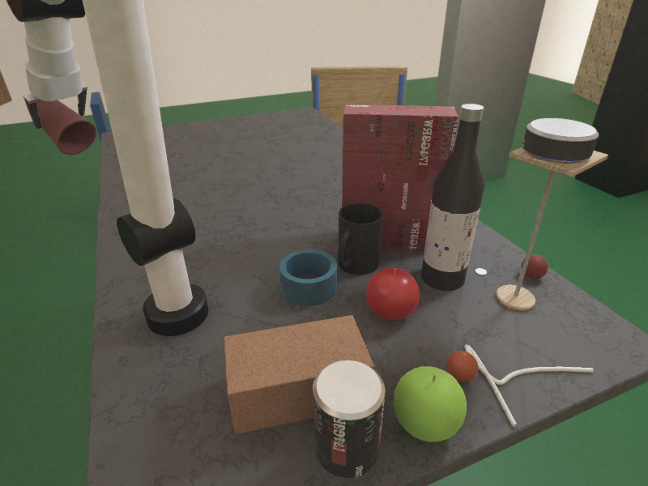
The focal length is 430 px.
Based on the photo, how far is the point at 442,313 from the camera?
689mm

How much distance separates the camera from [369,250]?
753mm

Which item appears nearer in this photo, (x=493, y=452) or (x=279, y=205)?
(x=493, y=452)

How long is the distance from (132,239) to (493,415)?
20.16 inches

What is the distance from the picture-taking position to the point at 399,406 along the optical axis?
48.8 centimetres

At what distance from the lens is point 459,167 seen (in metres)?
0.634

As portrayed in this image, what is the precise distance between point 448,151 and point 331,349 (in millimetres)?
402

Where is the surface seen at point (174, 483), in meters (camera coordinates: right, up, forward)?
(-0.162, -0.261, 0.466)

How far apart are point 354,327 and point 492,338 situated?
229mm

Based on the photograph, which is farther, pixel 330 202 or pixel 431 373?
pixel 330 202

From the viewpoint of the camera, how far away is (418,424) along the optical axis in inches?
18.52

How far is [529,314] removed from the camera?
2.251 feet

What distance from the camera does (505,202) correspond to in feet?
8.615

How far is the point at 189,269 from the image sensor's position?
0.798 m

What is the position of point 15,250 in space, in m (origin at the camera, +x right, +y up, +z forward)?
(-1.589, -0.040, 2.223)

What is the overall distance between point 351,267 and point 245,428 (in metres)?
0.346
